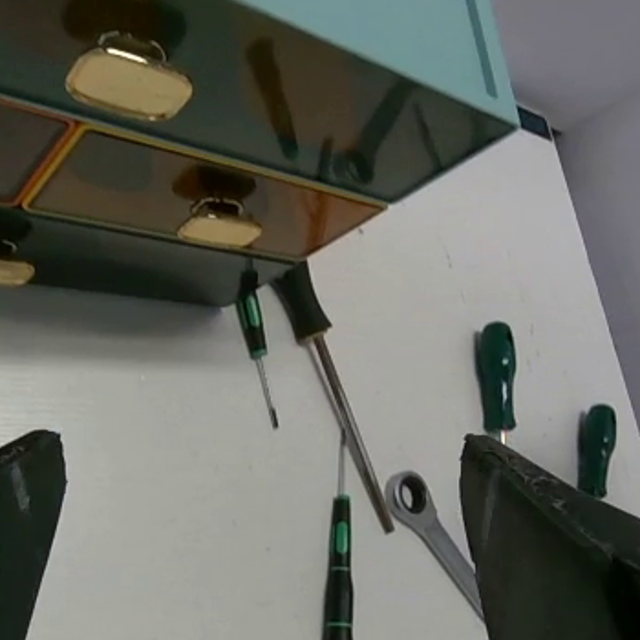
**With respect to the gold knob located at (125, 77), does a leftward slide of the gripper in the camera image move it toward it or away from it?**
toward it

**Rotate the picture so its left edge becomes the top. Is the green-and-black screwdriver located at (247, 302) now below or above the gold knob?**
below

